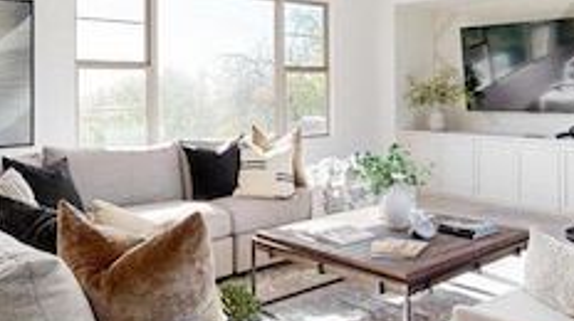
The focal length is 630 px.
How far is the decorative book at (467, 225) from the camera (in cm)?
355.9
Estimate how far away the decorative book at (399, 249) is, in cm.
312.5
